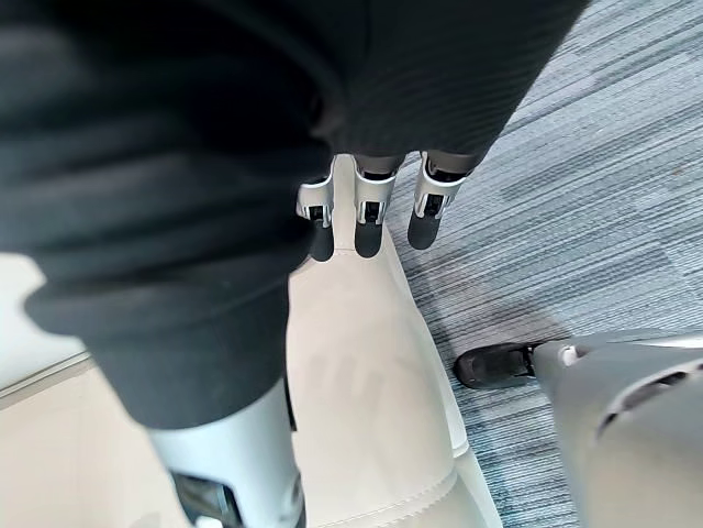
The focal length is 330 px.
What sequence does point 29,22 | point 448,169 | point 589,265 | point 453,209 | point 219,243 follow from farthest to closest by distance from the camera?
point 453,209 → point 589,265 → point 448,169 → point 219,243 → point 29,22

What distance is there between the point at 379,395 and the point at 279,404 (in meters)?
0.204

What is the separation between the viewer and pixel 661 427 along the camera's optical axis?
14.5 centimetres

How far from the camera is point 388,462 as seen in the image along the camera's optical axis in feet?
0.791

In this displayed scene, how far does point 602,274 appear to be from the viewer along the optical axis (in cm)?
52.5

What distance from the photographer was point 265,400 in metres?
0.067

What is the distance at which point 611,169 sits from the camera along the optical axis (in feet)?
1.794

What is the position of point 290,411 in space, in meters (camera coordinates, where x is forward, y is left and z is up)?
(0.084, 0.013, -0.034)

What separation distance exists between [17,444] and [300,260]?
17.80 inches

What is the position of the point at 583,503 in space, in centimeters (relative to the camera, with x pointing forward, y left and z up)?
(18.3, -13.4, -12.5)

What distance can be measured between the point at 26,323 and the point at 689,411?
386 mm

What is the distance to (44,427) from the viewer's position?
1.047 feet

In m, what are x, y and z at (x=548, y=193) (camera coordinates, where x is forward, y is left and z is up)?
(0.573, -0.354, 0.146)

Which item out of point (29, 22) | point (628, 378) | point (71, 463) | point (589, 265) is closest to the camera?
point (29, 22)

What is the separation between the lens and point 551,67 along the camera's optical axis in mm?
614

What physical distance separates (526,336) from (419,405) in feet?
1.119

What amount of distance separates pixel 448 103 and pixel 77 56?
62mm

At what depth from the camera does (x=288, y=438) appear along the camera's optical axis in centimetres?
7.6

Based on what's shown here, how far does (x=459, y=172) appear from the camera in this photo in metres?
0.119

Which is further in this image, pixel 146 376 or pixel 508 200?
pixel 508 200

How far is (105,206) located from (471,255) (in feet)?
2.024

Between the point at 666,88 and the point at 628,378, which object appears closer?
the point at 628,378

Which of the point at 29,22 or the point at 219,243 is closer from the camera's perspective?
the point at 29,22
